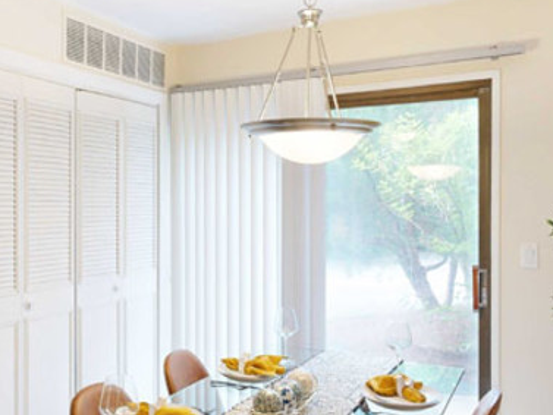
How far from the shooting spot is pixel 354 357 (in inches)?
123

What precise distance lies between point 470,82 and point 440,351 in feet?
4.72

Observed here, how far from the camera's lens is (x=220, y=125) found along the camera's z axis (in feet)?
13.5

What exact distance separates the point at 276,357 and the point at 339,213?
4.23 ft

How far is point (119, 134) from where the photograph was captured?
3844 mm

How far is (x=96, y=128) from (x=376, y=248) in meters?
1.73

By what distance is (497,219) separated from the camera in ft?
11.5

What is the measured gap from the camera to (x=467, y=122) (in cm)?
364

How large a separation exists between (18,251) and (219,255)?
1324 mm

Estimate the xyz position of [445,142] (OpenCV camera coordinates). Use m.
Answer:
(0.90, -0.33, 3.70)

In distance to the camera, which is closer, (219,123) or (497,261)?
(497,261)

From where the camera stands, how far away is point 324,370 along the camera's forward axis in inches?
113

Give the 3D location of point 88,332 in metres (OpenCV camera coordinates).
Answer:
(-1.06, 0.70, 3.54)

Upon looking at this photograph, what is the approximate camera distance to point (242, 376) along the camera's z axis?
8.60 ft

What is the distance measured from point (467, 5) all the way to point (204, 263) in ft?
6.74

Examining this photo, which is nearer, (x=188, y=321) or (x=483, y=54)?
(x=483, y=54)

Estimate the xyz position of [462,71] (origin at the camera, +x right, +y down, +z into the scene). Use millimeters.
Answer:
(952, -692, 3600)

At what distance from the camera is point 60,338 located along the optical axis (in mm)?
3338

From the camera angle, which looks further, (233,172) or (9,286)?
(233,172)

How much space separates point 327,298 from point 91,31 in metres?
2.02

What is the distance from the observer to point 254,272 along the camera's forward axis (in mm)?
3968
